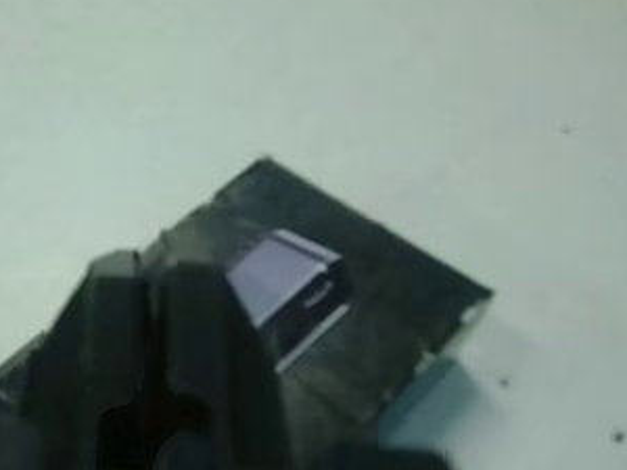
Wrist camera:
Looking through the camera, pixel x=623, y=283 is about 13.9 cm away.
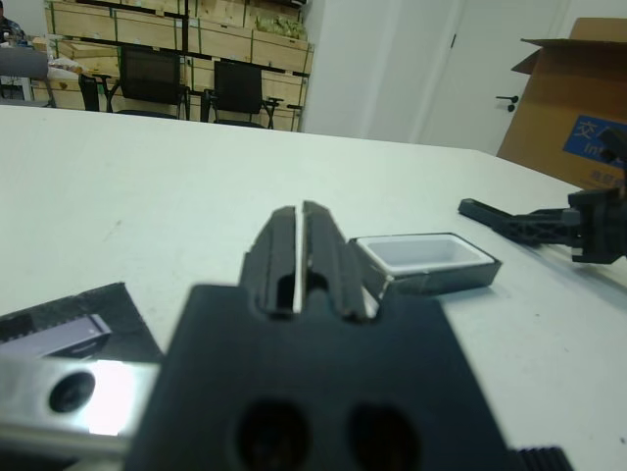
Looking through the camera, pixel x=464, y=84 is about 222.8 cm away.
